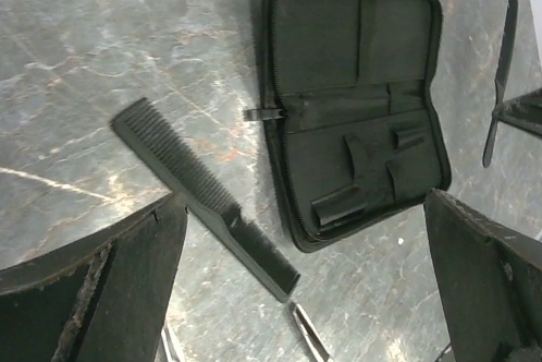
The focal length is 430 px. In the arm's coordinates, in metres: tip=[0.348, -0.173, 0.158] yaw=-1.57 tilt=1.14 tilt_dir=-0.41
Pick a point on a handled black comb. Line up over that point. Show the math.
Handled black comb: at (140, 125)
Spot straight below the gripper: (149, 197)
Gap right in the picture ≈ -0.008 m
Gap up in the picture ≈ 0.044 m
Picture right, in the arm's axes = (cos(yaw), sin(yaw)) = (cos(-1.57), sin(-1.57)) = (0.001, -1.000)
Picture up, in the arm's axes = (-sin(yaw), cos(yaw)) = (1.000, 0.001)
Move = gap right * picture right + gap up * picture up = -0.008 * (0.001, -1.000) + 0.044 * (1.000, 0.001) = (0.044, 0.008) m
Target = tip + move = (0.348, -0.173) + (0.044, 0.008) = (0.392, -0.165) m
Distance to move = sqrt(0.044^2 + 0.008^2) = 0.045 m
Lined up before the move (within 0.02 m)? 0.045 >= 0.02, so no
